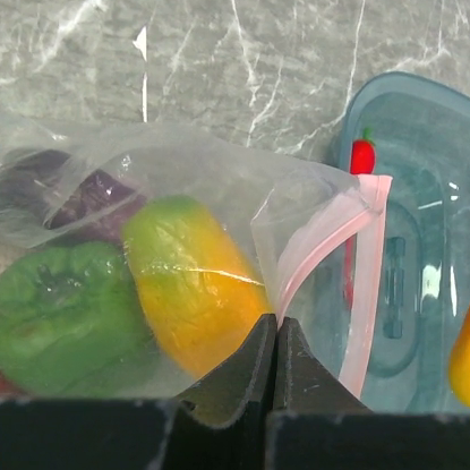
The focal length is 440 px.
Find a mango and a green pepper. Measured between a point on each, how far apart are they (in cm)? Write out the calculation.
Mango: at (202, 292), depth ≈ 22.9 cm
Green pepper: at (68, 322), depth ≈ 24.4 cm
Difference across the image ≈ 8.0 cm
Depth difference = 24.4 − 22.9 = 1.5 cm
Straight-line distance = √(difference across the image² + depth difference²) = √(8.0² + 1.5²) = 8.1 cm
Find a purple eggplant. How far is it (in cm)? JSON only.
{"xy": [27, 174], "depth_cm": 29.1}
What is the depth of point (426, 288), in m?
0.493
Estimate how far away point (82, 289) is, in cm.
25.6
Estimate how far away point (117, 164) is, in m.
0.322
